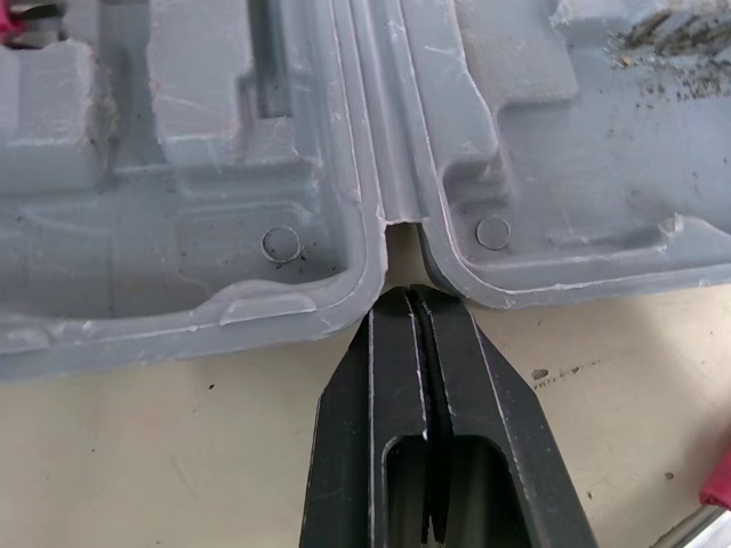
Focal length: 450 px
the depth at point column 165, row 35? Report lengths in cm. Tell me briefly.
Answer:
Roughly 9.2 cm.
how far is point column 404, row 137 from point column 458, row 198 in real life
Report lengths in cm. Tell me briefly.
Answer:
Best guess: 1.9 cm.
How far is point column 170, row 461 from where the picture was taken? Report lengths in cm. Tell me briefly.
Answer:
The camera is 9.1 cm from point column 170, row 461.
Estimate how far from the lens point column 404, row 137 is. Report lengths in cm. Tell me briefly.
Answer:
It's about 8.9 cm away.
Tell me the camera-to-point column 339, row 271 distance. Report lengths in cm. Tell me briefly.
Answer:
Maybe 8.7 cm.
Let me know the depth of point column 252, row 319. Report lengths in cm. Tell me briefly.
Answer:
Somewhere near 7.4 cm.
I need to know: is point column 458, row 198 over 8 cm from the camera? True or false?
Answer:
True
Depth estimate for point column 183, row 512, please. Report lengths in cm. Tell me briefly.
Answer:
It's about 8.9 cm away.
